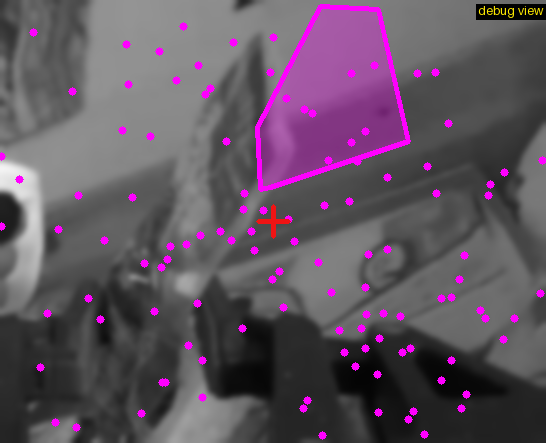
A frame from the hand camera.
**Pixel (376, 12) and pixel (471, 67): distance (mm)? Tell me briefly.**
My estimate is 103 millimetres.

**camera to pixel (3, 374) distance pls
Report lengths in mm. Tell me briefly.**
Maybe 71 millimetres.

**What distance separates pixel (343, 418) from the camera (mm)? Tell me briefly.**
Roughly 70 millimetres from the viewpoint.

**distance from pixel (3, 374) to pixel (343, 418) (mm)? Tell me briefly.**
46 millimetres

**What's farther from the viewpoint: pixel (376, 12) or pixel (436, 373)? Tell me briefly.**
My answer is pixel (376, 12).

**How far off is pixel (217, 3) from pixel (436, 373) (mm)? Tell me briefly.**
roughly 411 millimetres

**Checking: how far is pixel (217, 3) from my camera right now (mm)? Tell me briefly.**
Pixel (217, 3) sits about 438 millimetres away.

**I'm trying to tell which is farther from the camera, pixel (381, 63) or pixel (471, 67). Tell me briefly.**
The more distant is pixel (381, 63).

